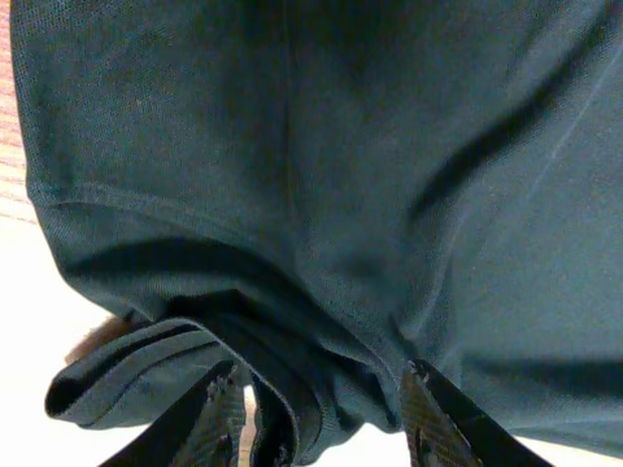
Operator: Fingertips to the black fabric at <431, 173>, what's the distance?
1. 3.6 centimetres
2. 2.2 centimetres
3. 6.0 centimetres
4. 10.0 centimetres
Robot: 4
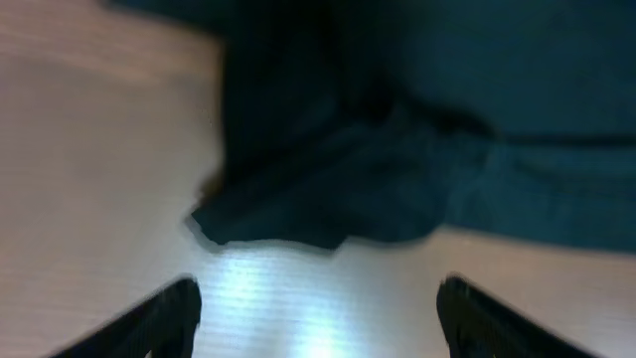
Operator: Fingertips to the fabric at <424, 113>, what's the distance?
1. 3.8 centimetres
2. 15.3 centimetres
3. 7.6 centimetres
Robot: 2
